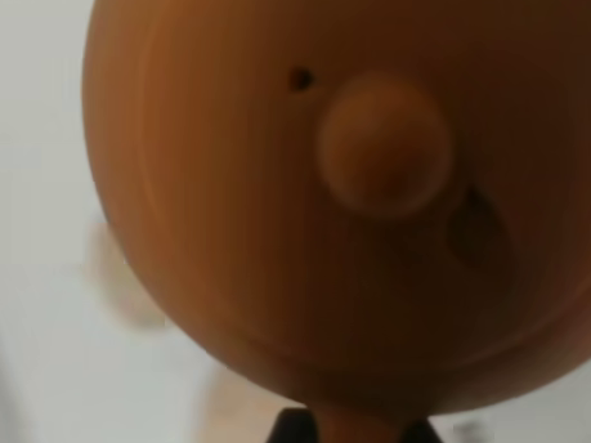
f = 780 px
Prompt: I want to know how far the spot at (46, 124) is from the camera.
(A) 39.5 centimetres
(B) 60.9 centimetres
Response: A

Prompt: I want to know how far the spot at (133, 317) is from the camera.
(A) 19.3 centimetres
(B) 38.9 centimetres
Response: B

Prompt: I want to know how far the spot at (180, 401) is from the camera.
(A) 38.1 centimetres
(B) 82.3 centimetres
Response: A

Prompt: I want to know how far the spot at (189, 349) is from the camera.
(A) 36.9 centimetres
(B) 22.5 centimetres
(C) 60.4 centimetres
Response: A

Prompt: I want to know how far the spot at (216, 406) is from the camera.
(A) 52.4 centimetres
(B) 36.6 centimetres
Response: B

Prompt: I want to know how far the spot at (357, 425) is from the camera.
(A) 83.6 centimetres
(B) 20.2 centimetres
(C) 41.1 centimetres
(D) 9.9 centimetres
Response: D

